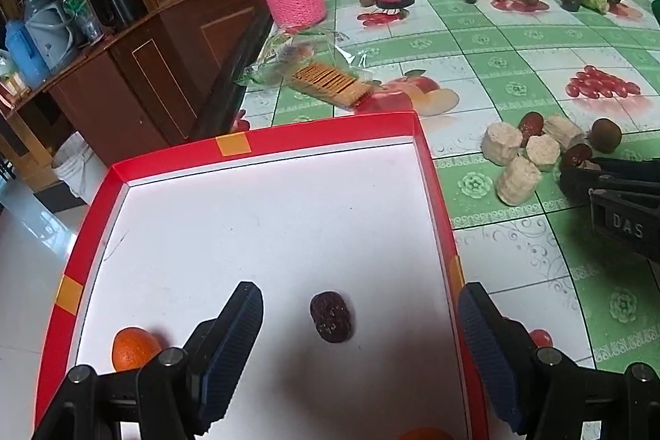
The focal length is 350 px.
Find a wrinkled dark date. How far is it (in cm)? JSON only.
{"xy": [330, 313], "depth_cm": 15.8}
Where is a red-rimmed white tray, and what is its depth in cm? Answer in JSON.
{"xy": [302, 209], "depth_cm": 22.2}
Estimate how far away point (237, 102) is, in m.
0.34
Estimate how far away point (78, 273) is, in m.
0.19
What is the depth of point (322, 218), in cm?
21.5
